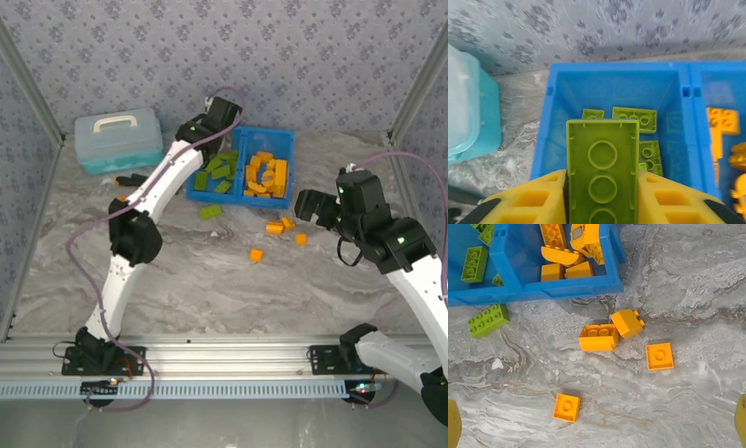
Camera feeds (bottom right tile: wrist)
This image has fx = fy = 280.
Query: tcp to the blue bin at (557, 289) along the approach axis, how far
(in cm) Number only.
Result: 29.5
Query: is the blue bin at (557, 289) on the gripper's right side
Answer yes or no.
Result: no
